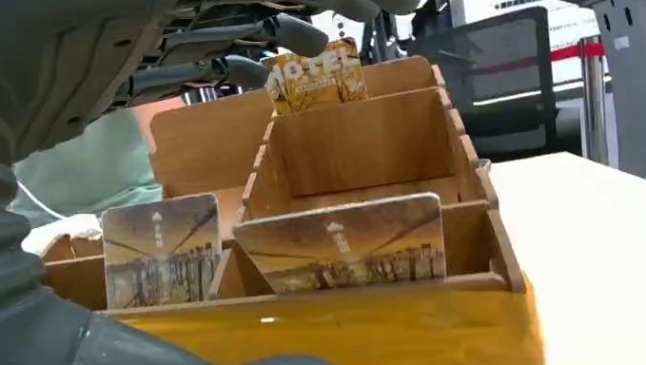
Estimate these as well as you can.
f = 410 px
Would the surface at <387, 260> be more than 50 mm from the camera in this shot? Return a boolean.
True
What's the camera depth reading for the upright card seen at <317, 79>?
240 mm from the camera.
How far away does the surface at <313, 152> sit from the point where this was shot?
Close to 255 mm.
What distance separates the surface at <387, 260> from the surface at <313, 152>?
Roughly 141 mm.
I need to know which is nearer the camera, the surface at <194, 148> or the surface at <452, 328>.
Pretty sure it's the surface at <452, 328>.
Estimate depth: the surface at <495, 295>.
That's 122 mm.
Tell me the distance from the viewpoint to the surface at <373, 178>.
260 mm.
